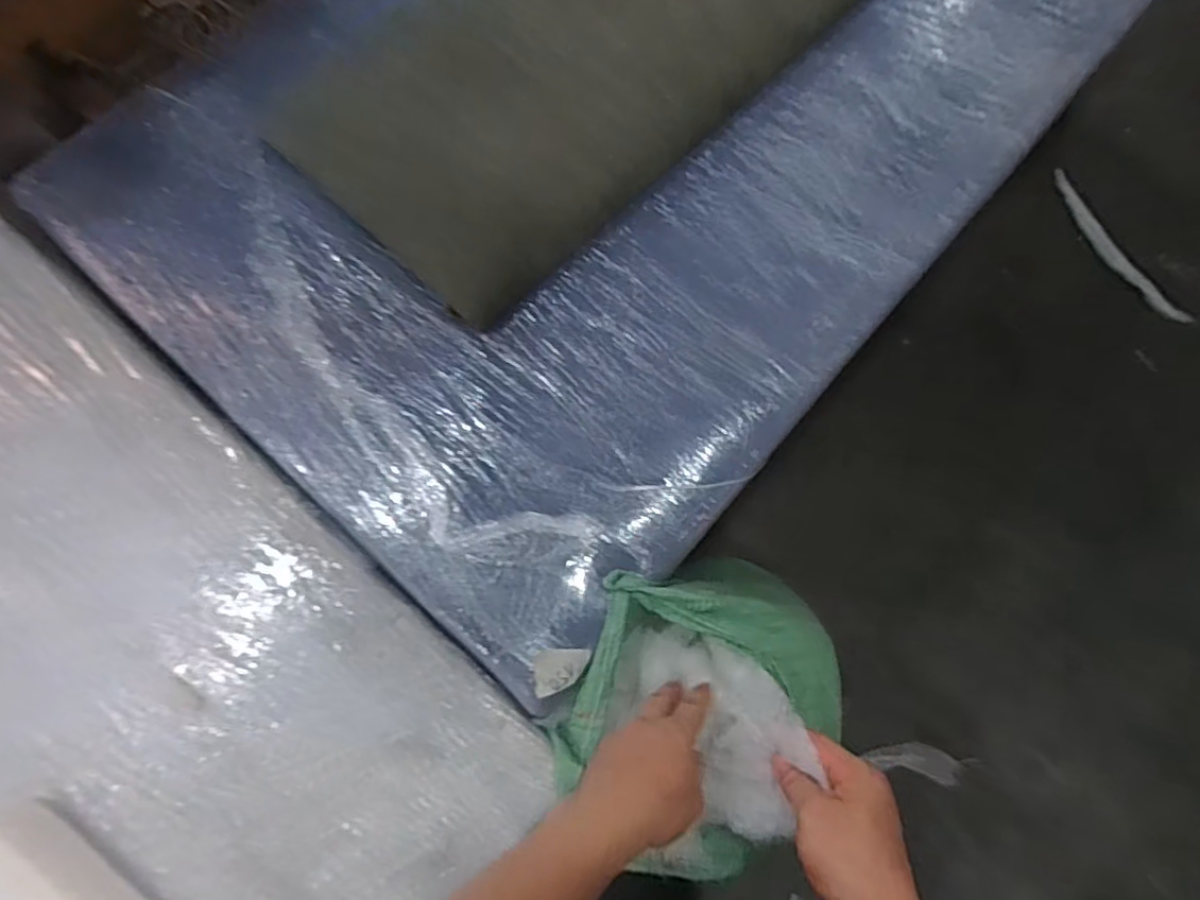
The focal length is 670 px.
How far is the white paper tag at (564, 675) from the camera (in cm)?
60.5
